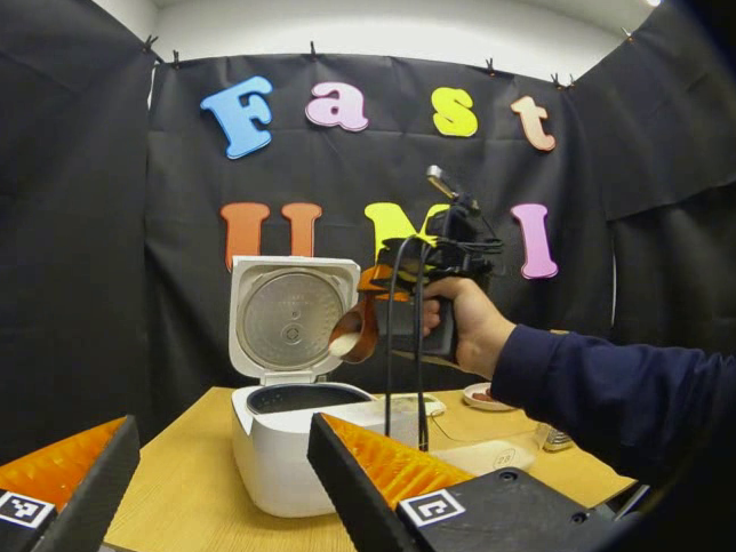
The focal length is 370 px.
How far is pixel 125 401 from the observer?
0.842 metres

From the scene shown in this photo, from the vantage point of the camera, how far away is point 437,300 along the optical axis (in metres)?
0.374

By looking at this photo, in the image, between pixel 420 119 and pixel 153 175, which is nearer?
pixel 153 175

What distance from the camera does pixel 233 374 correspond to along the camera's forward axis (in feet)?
3.393

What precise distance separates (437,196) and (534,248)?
1.389ft

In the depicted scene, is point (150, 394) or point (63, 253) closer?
point (63, 253)

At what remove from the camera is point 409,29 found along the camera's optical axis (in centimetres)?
160.6

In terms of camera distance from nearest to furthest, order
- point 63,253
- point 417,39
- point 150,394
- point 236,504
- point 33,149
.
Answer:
point 236,504, point 33,149, point 63,253, point 150,394, point 417,39

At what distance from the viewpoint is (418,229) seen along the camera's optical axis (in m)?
1.207

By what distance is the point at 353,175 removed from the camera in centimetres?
117.4

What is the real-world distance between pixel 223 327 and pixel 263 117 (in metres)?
0.816

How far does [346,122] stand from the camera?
1.172m

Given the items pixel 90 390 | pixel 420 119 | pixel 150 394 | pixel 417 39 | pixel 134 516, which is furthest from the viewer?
pixel 417 39

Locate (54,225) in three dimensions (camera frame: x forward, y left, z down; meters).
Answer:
(0.597, 0.706, -0.131)

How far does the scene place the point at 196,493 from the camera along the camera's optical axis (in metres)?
0.390

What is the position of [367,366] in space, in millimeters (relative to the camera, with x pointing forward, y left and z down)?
(1111, -11, 315)

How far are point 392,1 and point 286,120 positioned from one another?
145.5 cm

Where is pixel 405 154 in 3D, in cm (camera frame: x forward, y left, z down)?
(121.1, -15.4, -46.5)

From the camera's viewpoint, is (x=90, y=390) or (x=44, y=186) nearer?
(x=44, y=186)

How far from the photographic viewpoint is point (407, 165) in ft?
3.973

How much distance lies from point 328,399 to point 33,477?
1.816 ft

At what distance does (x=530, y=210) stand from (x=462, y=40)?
112.0 centimetres

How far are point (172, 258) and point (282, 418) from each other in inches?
32.44
